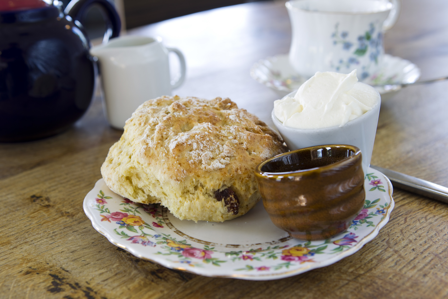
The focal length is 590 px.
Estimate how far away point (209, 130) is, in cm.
33.5
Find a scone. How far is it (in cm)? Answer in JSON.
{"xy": [191, 158], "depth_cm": 31.9}
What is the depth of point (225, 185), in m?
0.321
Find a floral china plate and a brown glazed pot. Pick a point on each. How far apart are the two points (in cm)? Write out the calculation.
Floral china plate: at (231, 237), depth ≈ 31.6 cm
Brown glazed pot: at (313, 190), depth ≈ 28.9 cm
Difference across the image ≈ 4.8 cm
Depth difference = 31.6 − 28.9 = 2.7 cm
Straight-line distance = √(difference across the image² + depth difference²) = √(4.8² + 2.7²) = 5.5 cm
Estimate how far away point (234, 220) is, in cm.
33.2
